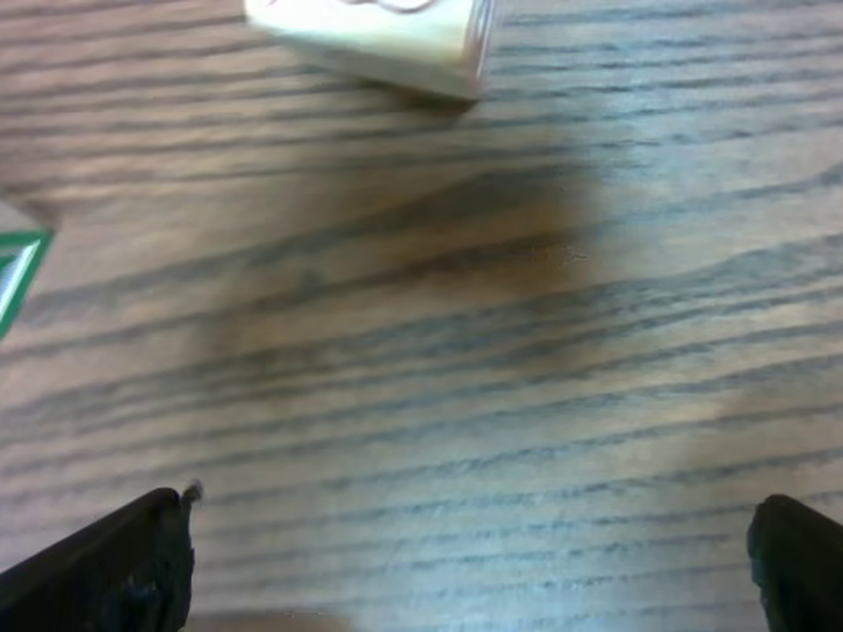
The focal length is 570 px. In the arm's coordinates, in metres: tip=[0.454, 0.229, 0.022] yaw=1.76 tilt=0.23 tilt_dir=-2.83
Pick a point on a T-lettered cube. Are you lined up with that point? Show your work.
T-lettered cube: at (406, 43)
Spot straight below the gripper: (488, 457)
Gap right in the image ≈ -0.011 m
Gap up in the image ≈ 0.073 m
Image right, in the arm's axes = (cos(yaw), sin(yaw)) = (cos(1.76), sin(1.76)) = (-0.188, 0.982)
Image up, in the arm's axes = (-sin(yaw), cos(yaw)) = (-0.982, -0.188)
Move = gap right × image right + gap up × image up = -0.011 × (-0.188, 0.982) + 0.073 × (-0.982, -0.188) = (-0.070, -0.025) m
Target = tip + move = (0.454, 0.229) + (-0.070, -0.025) = (0.384, 0.204) m
Distance to move = √((-0.070)² + (-0.025)²) = 0.074 m
Lined up (within 0.02 m)? 0.074 ≥ 0.02, so no
